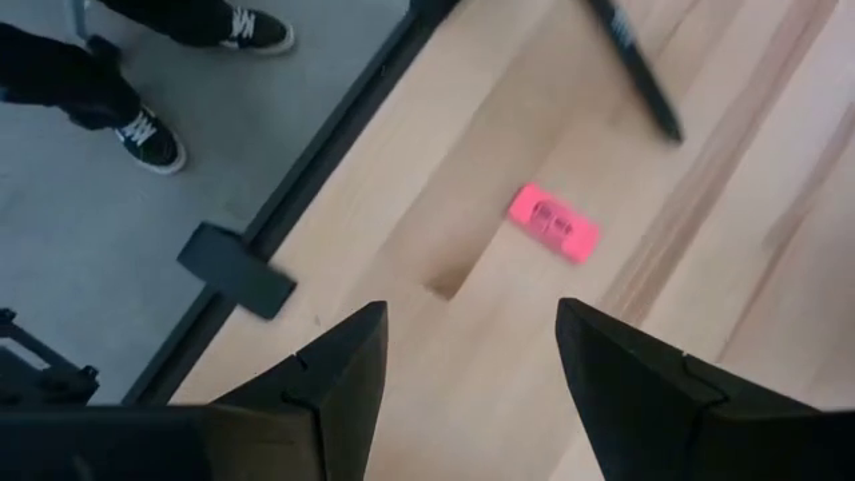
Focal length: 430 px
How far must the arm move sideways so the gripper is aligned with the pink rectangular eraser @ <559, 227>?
It's 5.9cm right.

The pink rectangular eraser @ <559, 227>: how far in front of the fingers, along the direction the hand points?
12.5cm ahead.

